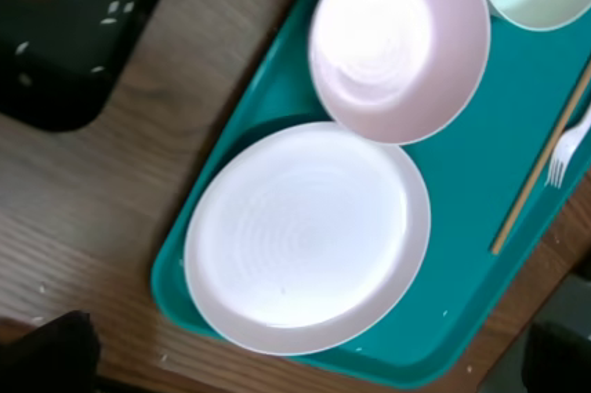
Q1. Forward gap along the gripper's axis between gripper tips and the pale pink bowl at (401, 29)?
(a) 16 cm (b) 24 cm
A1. (b) 24 cm

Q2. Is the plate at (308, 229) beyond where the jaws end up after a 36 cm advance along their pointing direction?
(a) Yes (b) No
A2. (b) No

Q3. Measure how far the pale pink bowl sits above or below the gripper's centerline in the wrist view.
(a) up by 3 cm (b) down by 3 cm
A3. (a) up by 3 cm

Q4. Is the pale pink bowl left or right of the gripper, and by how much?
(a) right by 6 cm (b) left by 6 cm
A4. (a) right by 6 cm

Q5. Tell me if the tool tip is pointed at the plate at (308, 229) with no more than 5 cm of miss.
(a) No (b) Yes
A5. (a) No

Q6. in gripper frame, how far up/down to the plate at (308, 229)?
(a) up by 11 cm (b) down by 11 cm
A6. (b) down by 11 cm

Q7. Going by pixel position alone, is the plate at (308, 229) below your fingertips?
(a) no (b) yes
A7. (a) no

